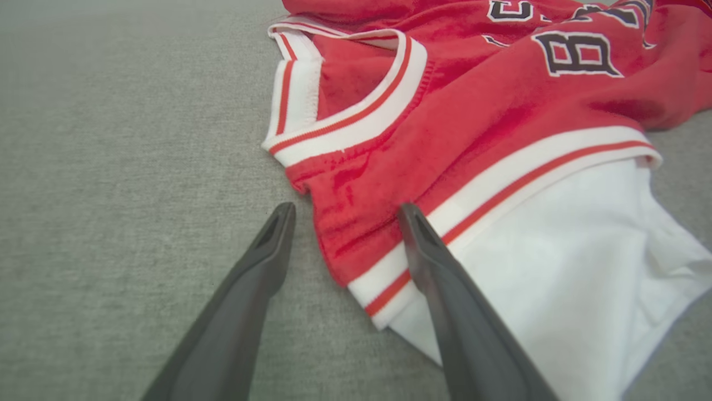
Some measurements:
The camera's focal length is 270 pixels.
**Question:** How far into the scene is the surface at (x=217, y=21), counting from the camera? In centimeters, please.
**Answer:** 22.6 cm.

**Question:** Which one is closer up, the surface at (x=458, y=58) or the surface at (x=558, y=249)?
**Answer:** The surface at (x=558, y=249).

**Question:** Estimate, in the real 3D scene, the distance from the surface at (x=461, y=63) to the surface at (x=78, y=273). In centimeters, please.
**Answer:** 20.0 cm.

